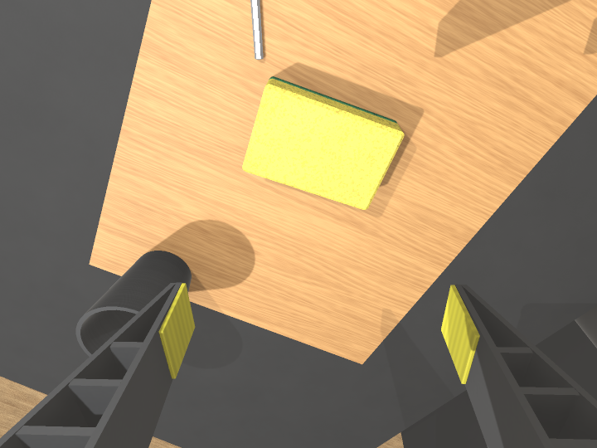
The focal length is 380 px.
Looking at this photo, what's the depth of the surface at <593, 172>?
~0.265 metres
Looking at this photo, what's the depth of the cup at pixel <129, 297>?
~0.253 metres
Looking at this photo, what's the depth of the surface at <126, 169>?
~0.278 metres
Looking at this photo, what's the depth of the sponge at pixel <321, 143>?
~0.234 metres
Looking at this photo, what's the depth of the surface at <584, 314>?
~0.340 metres
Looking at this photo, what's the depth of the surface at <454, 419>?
~0.653 metres
